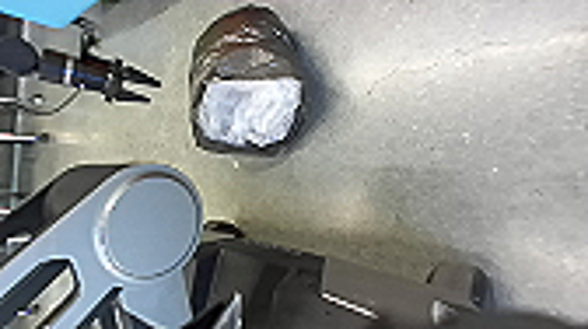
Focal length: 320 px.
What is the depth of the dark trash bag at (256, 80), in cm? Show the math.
Actual span ≈ 22.9 cm
Endpoints: (190, 80), (302, 80)
Apparent span = 302 - 190 = 112 px
Depth = focal length * actual span / apparent span = 320 * 22.9 / 112 = 65.4 cm
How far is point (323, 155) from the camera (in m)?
0.718
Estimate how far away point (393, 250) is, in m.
0.606
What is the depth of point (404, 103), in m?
0.615
